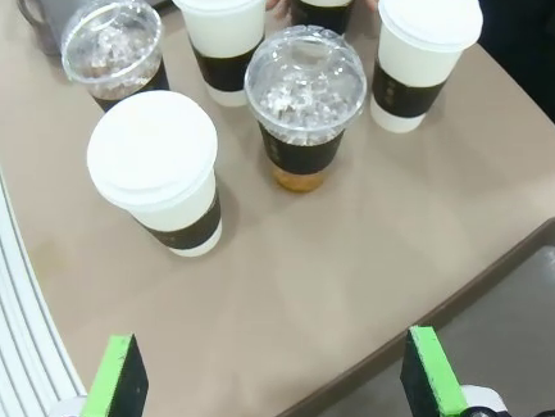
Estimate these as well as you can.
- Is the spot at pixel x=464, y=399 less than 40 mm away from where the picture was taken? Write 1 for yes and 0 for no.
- 0
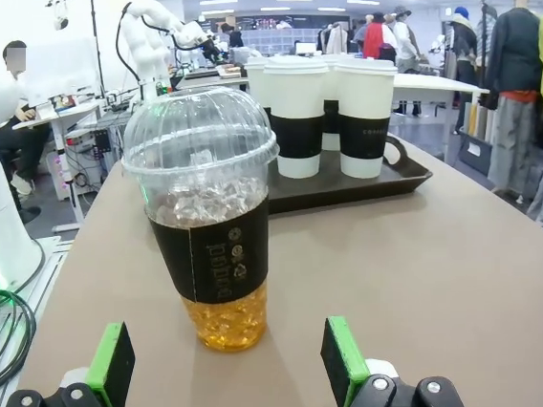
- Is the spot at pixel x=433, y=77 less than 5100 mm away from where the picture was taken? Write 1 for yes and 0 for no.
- 1
